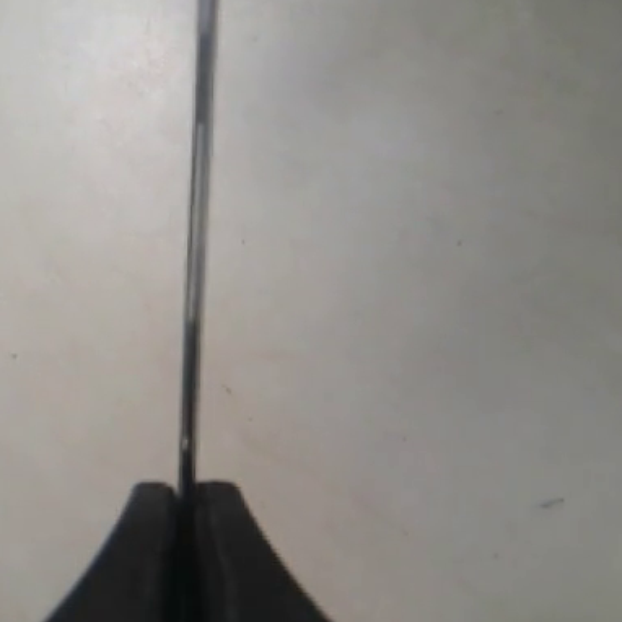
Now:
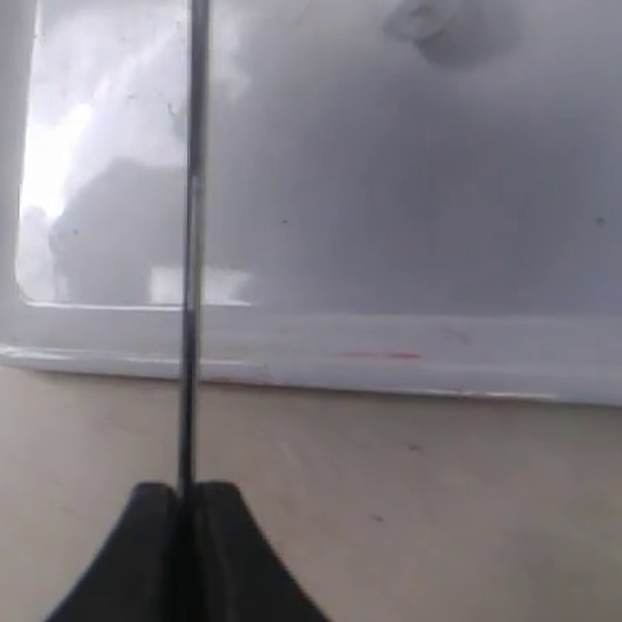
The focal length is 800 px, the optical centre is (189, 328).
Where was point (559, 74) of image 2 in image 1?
out of view
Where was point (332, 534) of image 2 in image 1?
[572, 91]
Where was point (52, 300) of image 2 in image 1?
out of view
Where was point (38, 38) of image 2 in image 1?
out of view
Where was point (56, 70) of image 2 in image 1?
out of view
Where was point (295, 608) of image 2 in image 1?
on the gripper
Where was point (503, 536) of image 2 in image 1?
out of view
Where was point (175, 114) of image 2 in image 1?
out of view
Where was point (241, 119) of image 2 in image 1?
out of view
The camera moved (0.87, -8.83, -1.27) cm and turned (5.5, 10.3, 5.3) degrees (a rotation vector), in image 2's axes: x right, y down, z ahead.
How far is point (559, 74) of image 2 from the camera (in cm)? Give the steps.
In image 1: out of view, so can't triangulate
Estimated depth ≈ 18.5 cm
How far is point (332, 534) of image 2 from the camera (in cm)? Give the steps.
In image 1: (572, 91)
Lens distortion: small
Without the rotation = (572, 91) rotated by (-5.5, -10.3, -5.3) degrees = (383, 160)
Disparity in y = 160 - 534 = -374 px
Pixels from centre = 160 - 328 = -168 px
Depth = (focal length · move down - pixels from centre · move ahead) / disparity = (800 · (-8.83) - (-168) · (-1.27)) / (-374) = (-7064 - 213.36) / (-374) = -7277.36 / (-374) = 19.5 cm
